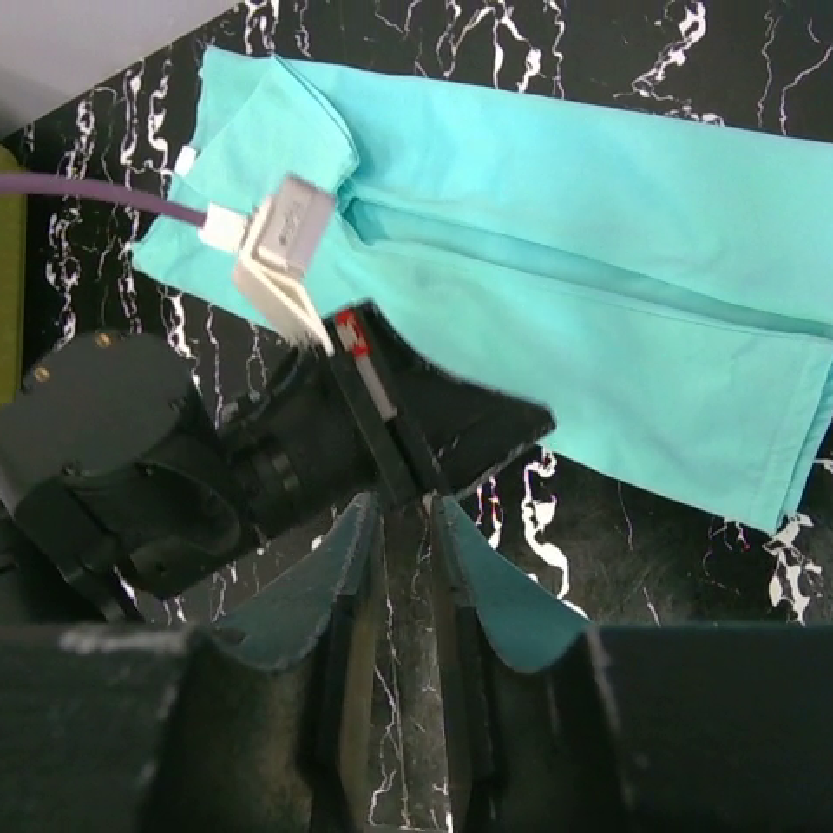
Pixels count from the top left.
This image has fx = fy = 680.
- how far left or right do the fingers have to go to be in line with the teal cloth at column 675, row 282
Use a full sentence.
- To be in line with the teal cloth at column 675, row 282, the fingertips should slide 16.5 centimetres right.
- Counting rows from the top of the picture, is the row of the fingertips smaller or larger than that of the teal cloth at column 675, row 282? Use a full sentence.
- The row number is larger for the fingertips.
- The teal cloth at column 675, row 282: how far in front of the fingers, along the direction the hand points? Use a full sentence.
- In the gripper's forward direction, the gap from the tips to the teal cloth at column 675, row 282 measures 25.2 centimetres.
